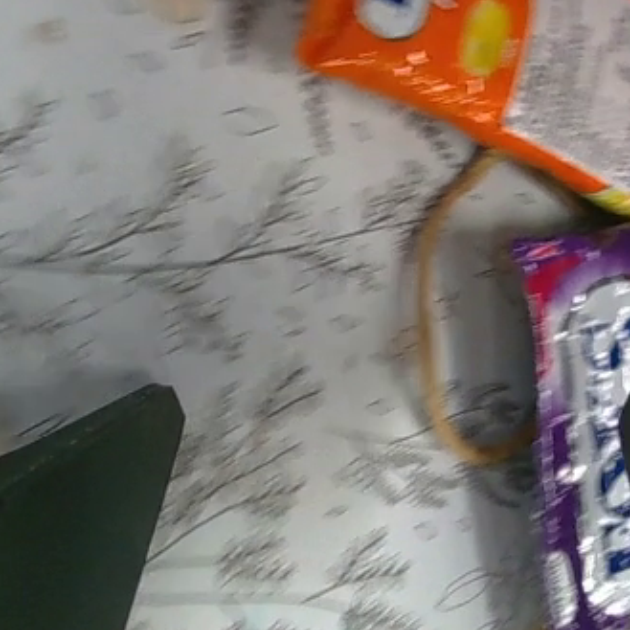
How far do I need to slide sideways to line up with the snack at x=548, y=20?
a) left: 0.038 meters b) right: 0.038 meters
b
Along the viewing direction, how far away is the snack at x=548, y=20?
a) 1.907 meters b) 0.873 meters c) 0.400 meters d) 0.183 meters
d
